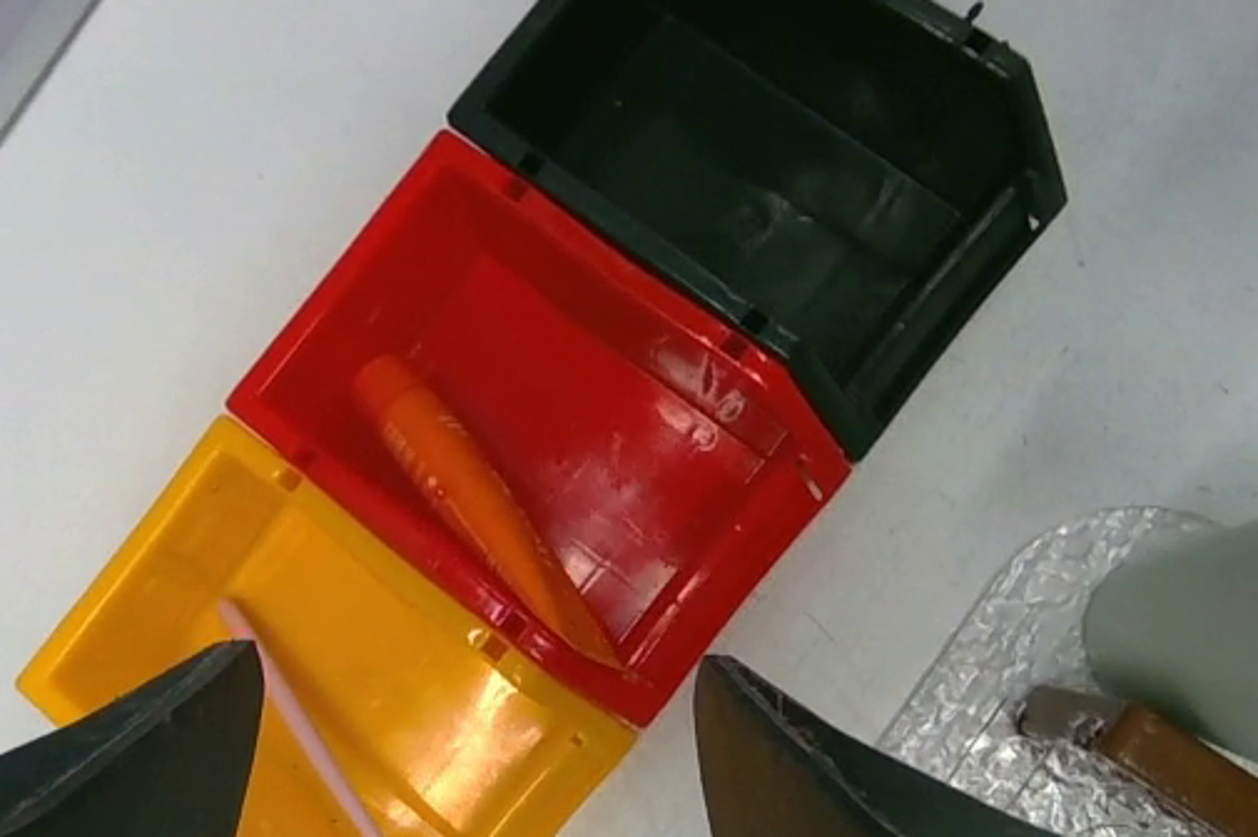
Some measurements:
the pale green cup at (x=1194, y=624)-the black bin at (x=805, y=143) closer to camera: pale green cup
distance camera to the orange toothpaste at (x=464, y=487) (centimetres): 34.1
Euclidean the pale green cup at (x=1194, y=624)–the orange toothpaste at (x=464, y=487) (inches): 8.8
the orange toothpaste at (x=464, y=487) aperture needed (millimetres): 23
